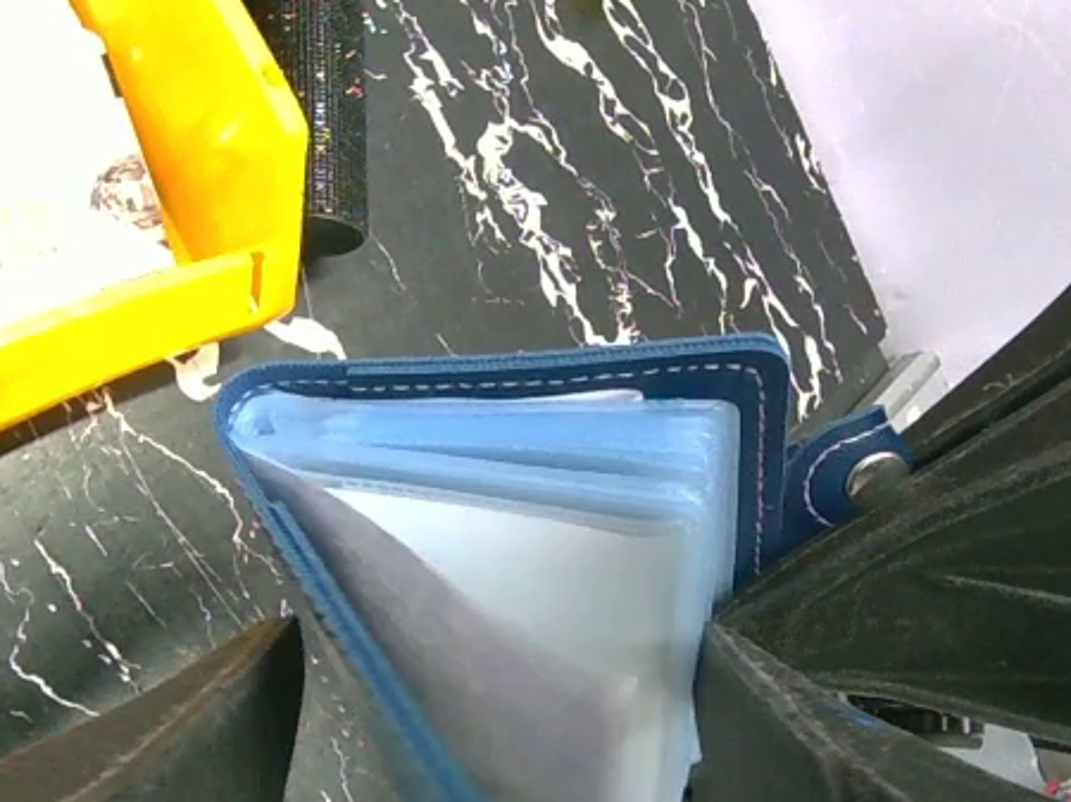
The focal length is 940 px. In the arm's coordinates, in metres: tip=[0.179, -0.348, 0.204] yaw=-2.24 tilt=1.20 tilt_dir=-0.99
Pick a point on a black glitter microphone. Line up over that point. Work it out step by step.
Black glitter microphone: pixel (303, 1)
Where the gripper would land: (494, 647)
Gap right in the image: about 0.027 m (measured in the arm's xy plane; from this camera angle, the point appears left of the landing spot)
Gap up in the image: about 0.235 m
Image right, in the arm's axes = (cos(yaw), sin(yaw)) = (cos(-2.24), sin(-2.24)) = (-0.620, -0.784)
Image up, in the arm's axes = (-sin(yaw), cos(yaw)) = (0.784, -0.620)
Move = gap right * image right + gap up * image up = 0.027 * (-0.620, -0.784) + 0.235 * (0.784, -0.620) = (0.167, -0.167) m
Goal = tip + move = (0.179, -0.348) + (0.167, -0.167) = (0.346, -0.515) m
Length of the move = sqrt(0.167^2 + (-0.167)^2) = 0.236 m
Already lined up (within 0.02 m)? 0.236 >= 0.02, so no
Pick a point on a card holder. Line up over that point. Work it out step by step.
Card holder: pixel (405, 479)
Where the gripper would land: (494, 647)
Gap right in the image: about -0.030 m
Gap up in the image: about 0.018 m
Image right, in the arm's axes = (cos(yaw), sin(yaw)) = (cos(-2.24), sin(-2.24)) = (-0.620, -0.784)
Image up, in the arm's axes = (-sin(yaw), cos(yaw)) = (0.784, -0.620)
Move = gap right * image right + gap up * image up = -0.030 * (-0.620, -0.784) + 0.018 * (0.784, -0.620) = (0.033, 0.012) m
Goal = tip + move = (0.179, -0.348) + (0.033, 0.012) = (0.212, -0.336) m
Length of the move = sqrt(0.033^2 + 0.012^2) = 0.035 m
Already lined up (within 0.02 m)? 0.035 >= 0.02, so no
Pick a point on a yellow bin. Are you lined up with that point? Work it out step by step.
Yellow bin: pixel (220, 122)
Where the gripper would land: (494, 647)
Gap right in the image: about -0.005 m
Gap up in the image: about 0.163 m
Image right, in the arm's axes = (cos(yaw), sin(yaw)) = (cos(-2.24), sin(-2.24)) = (-0.620, -0.784)
Image up, in the arm's axes = (-sin(yaw), cos(yaw)) = (0.784, -0.620)
Move = gap right * image right + gap up * image up = -0.005 * (-0.620, -0.784) + 0.163 * (0.784, -0.620) = (0.131, -0.097) m
Goal = tip + move = (0.179, -0.348) + (0.131, -0.097) = (0.310, -0.445) m
Length of the move = sqrt(0.131^2 + (-0.097)^2) = 0.163 m
Lined up (within 0.02 m)? 0.163 >= 0.02, so no
